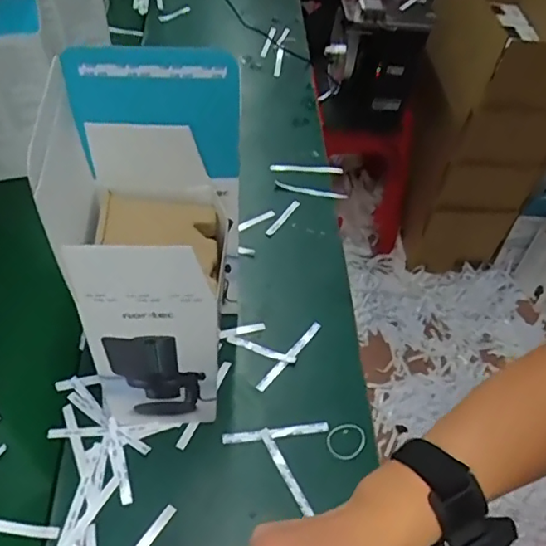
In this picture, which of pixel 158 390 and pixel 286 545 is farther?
pixel 158 390

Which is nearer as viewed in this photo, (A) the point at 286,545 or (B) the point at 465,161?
(A) the point at 286,545

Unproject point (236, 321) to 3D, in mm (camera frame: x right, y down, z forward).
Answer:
(-48, 64, 726)

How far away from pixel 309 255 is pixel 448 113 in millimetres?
778

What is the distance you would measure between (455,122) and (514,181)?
0.701 ft

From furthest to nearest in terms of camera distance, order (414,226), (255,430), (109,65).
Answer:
(414,226) > (255,430) > (109,65)

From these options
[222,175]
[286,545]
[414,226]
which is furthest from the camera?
[414,226]

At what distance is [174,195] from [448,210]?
3.769ft

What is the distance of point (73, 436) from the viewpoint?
2.013ft

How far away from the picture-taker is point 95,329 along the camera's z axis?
482 mm

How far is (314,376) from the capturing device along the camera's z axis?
679 mm

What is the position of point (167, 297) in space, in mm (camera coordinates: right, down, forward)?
(-86, 20, 452)

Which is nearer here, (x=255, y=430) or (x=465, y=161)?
(x=255, y=430)

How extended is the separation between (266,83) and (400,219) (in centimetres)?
69.5

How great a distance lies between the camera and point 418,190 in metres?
1.51

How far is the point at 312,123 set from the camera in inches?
37.50

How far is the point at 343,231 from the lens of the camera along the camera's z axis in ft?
6.15

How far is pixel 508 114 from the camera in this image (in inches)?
47.83

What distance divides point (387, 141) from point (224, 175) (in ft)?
3.54

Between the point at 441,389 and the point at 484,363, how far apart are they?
165mm

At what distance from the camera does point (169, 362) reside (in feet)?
1.73

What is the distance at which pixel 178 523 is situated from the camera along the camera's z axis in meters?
0.56

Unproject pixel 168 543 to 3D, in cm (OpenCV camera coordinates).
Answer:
(-10.4, 26.8, 55.1)
